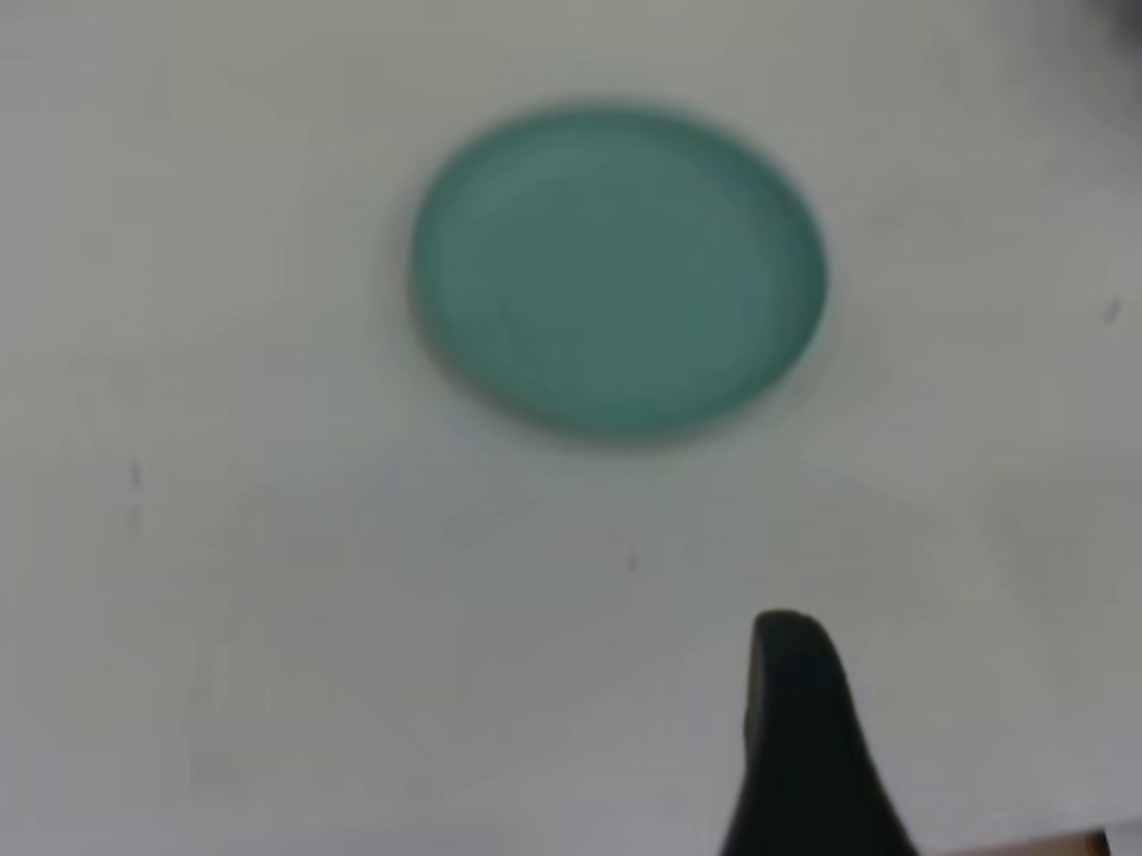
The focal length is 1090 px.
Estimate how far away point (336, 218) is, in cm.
53.6
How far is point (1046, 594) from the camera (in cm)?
47.7
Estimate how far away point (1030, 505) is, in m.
0.50
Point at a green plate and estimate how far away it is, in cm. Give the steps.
Position in the image: (620, 268)
Edge pixels: (427, 191), (802, 352)
Size in the image = √((802 − 427)² + (352 − 191)²) = 408 px
Actual size ≈ 19.5 cm
Depth = focal length × actual size ÷ size in the image = 1090 × 19.5 ÷ 408 = 52.1 cm
